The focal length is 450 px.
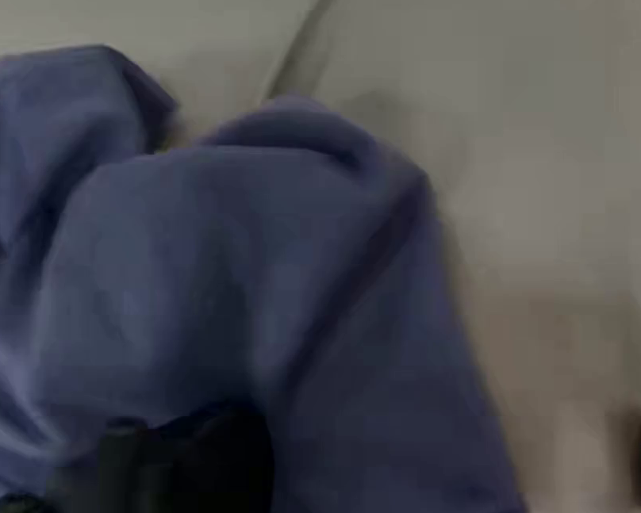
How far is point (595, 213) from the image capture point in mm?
84

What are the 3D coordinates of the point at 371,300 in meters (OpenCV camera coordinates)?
(0.011, 0.009, 0.094)

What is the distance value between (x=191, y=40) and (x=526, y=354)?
0.410 ft

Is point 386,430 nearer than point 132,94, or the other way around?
point 386,430

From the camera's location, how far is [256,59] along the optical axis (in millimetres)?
117

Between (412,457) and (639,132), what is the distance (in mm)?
92

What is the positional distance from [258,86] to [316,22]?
2.5cm

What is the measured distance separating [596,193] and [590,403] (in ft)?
0.15

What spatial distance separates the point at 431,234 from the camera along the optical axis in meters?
0.09

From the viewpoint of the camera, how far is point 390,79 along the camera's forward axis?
10.5cm

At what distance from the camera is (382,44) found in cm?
10.8

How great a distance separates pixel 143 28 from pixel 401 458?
0.477ft

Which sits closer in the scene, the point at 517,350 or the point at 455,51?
the point at 517,350

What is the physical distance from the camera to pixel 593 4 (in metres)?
0.10

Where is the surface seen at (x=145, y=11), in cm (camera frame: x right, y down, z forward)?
(-6.6, -8.0, 13.7)

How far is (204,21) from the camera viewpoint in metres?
0.13

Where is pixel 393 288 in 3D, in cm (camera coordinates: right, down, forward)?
(1.5, 0.7, 9.4)

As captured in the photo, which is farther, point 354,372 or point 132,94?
point 132,94

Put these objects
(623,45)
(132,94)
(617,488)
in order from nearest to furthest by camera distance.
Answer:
(617,488) → (623,45) → (132,94)

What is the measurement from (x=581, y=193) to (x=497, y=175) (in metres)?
0.02

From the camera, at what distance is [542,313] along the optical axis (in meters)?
0.08

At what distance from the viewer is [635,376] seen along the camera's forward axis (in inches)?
2.90

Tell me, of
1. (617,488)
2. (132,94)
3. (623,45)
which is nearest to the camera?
(617,488)
